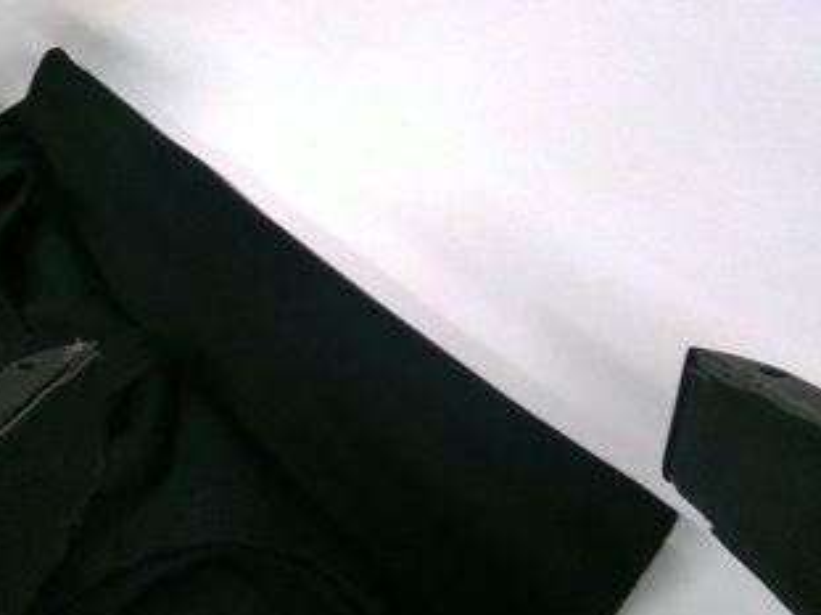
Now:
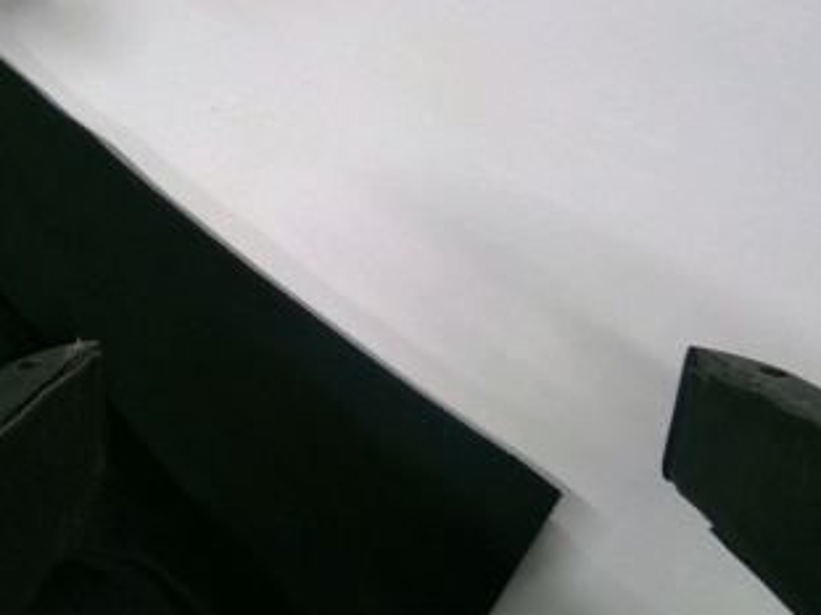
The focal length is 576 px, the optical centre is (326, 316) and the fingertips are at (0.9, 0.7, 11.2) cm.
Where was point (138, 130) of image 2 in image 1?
[244, 161]
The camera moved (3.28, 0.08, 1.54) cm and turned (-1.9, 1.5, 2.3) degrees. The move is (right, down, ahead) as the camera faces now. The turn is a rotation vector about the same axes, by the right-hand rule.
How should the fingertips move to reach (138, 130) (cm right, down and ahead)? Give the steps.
Match in image 1: (244, 161)
Lens distortion: small
Corrected for the turn = (244, 161) rotated by (1.9, -1.5, -2.3) degrees = (221, 143)
Parallax in x = 221 - 138 = 83 px
Pixels from centre = 221 - 326 = -105 px
Depth = (focal length × move right - pixels from centre × move ahead) / parallax = (576 × 3.28 - (-105) × 1.54) / 83 = (1889.28 - (-161.7)) / 83 = 2050.98 / 83 = 24.7 cm
Right of the camera = (x - centre x) × depth / focal length = (138 - 326) × 24.7 / 576 = -8.1 cm
Down from the camera = (y - centre y) × depth / focal length = (130 - 316) × 24.7 / 576 = -8.0 cm
From the fingertips = (right, down, depth) - fingertips = (-8.1, -8.0, 24.7) - (0.9, 0.7, 11.2) = (-9.0, -8.7, 13.5) cm
Between the fingers? no
